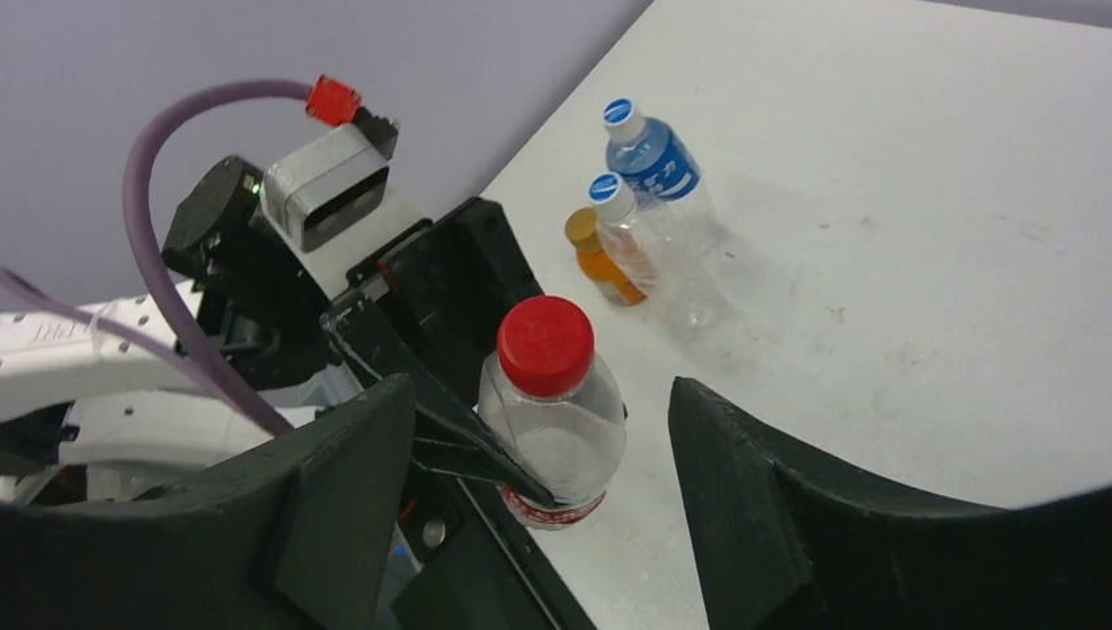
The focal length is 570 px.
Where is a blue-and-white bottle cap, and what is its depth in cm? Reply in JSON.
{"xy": [623, 118], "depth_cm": 45.7}
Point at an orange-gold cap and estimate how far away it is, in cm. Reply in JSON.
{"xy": [581, 229], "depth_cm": 55.3}
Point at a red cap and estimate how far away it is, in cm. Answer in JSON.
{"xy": [546, 335], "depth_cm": 18.7}
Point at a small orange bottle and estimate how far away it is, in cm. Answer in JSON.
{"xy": [615, 292], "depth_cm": 60.7}
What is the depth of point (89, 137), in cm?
57.1
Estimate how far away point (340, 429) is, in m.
0.101
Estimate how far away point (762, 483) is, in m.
0.084
